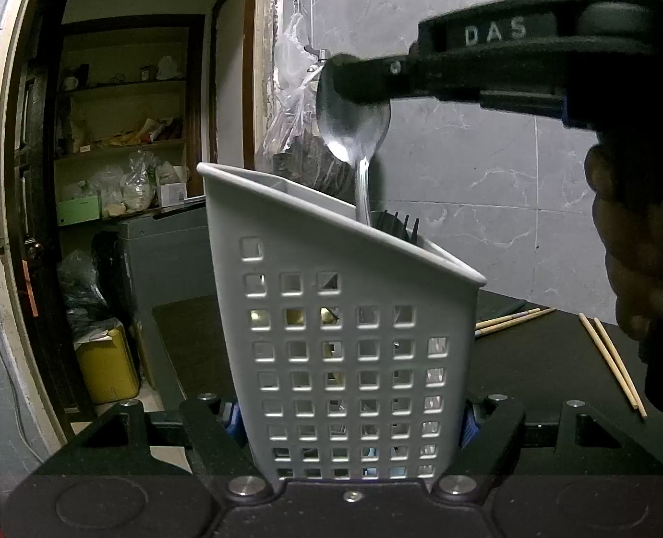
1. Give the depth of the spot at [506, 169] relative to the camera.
Approximately 50.4 centimeters
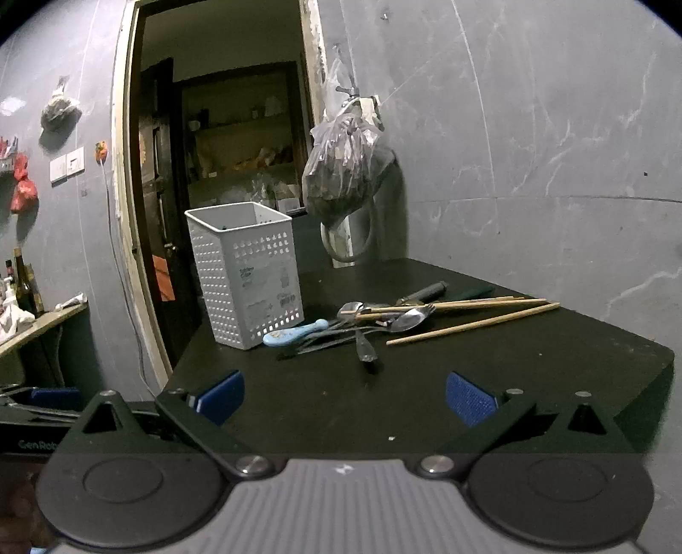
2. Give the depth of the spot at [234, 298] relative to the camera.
Approximately 34.4 centimeters
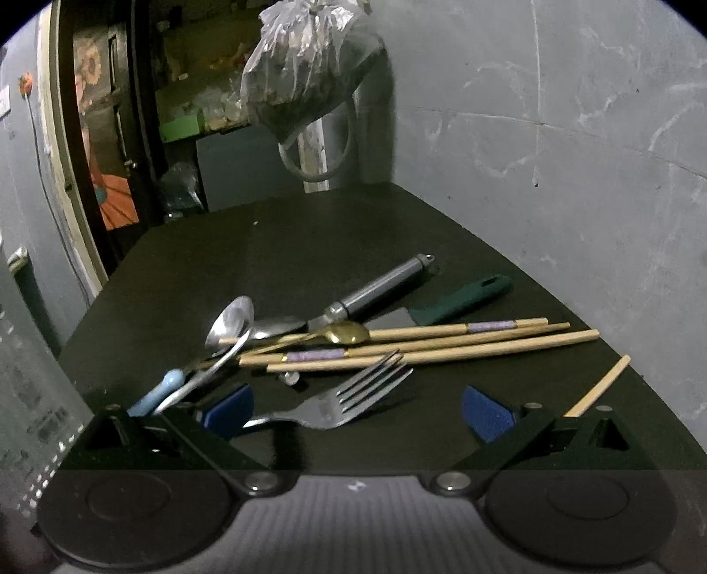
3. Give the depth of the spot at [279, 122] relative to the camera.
Approximately 47.9 centimeters
